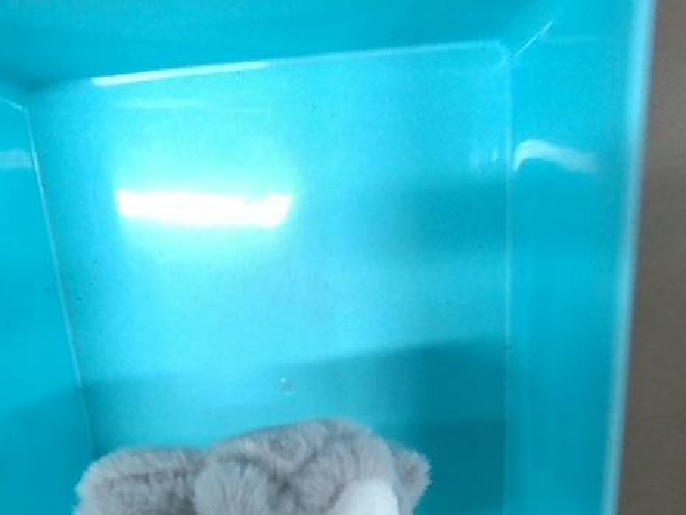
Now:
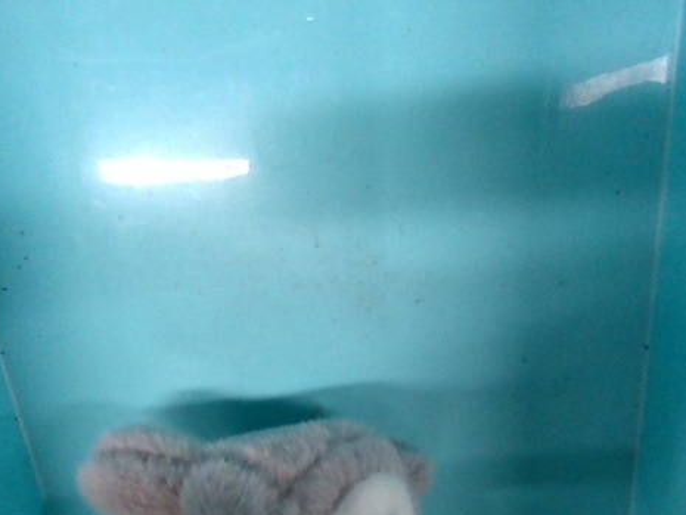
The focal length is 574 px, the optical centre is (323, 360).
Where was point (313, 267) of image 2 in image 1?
[286, 289]
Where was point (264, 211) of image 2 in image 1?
[255, 252]
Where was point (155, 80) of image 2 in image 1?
[189, 169]
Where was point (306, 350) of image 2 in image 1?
[280, 344]
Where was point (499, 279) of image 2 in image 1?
[407, 300]
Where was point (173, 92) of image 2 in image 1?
[200, 176]
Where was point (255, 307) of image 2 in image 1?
[247, 314]
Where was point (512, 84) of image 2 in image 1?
[411, 178]
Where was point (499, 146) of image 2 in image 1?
[405, 215]
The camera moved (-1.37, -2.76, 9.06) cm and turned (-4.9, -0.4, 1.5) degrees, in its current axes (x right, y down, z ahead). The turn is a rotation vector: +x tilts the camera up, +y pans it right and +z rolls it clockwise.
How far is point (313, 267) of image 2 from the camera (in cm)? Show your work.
Match in image 1: (286, 289)
Lens distortion: small
Corrected for the turn = (286, 289) rotated by (4.9, 0.4, -1.5) degrees = (287, 240)
Disparity in y = 240 - 267 = -27 px
Pixels from centre = 240 - 360 = -120 px
Depth = (focal length * move down - pixels from centre * move ahead) / disparity = (574 * (-2.76) - (-120) * 9.06) / (-27) = (-1584.24 - (-1087.2)) / (-27) = -497.04 / (-27) = 18.4 cm
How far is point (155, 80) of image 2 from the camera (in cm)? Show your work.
Match in image 1: (189, 169)
Lens distortion: small
Corrected for the turn = (189, 169) rotated by (4.9, 0.4, -1.5) degrees = (183, 117)
Disparity in y = 117 - 80 = 37 px
Pixels from centre = 117 - 360 = -243 px
Depth = (focal length * move down - pixels from centre * move ahead) / disparity = (574 * (-2.76) - (-243) * 9.06) / 37 = (-1584.24 - (-2201.58)) / 37 = 617.34 / 37 = 16.7 cm
